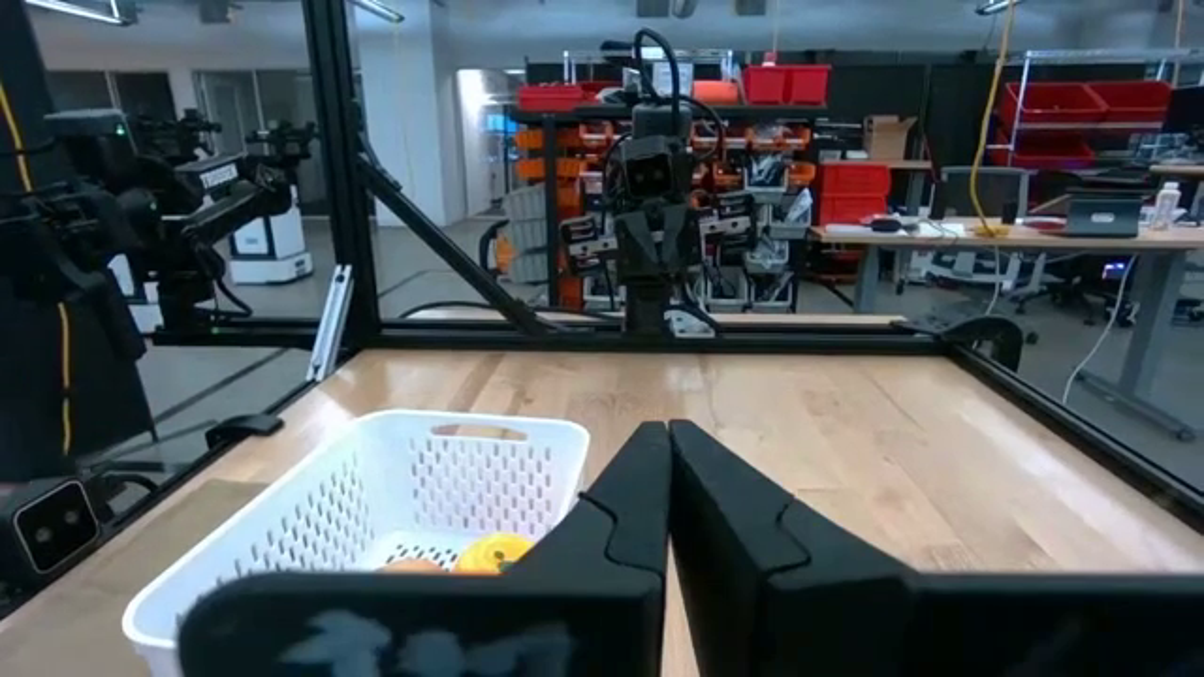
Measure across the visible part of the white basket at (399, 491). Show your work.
Physical size ≈ 21.4 cm
Edge pixels: (133, 598), (581, 427)
Size in the image = √((581 − 133)² + (598 − 427)²) = 480 px
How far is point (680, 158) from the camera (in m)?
0.565
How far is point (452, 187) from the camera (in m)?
4.778
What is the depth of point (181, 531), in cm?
39.2
